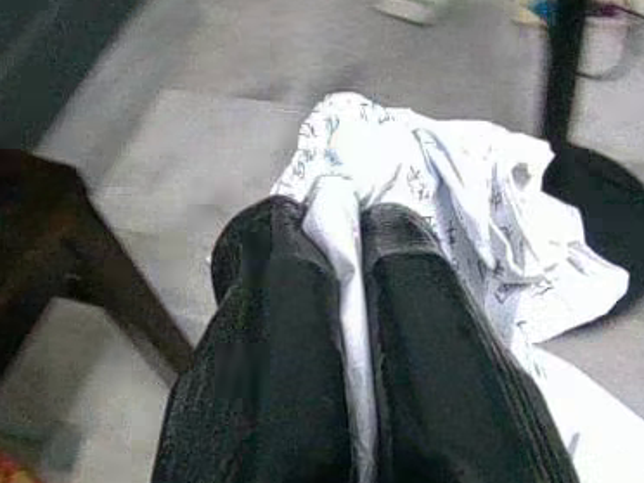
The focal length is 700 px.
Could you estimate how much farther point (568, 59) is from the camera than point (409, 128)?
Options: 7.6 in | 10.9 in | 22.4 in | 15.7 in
22.4 in
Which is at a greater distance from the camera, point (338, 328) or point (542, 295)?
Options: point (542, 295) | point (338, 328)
point (542, 295)
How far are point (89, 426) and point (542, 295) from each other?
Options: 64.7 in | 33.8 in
33.8 in
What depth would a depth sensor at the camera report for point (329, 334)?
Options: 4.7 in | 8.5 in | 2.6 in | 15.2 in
2.6 in
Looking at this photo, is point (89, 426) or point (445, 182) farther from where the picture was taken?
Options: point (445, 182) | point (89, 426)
point (89, 426)
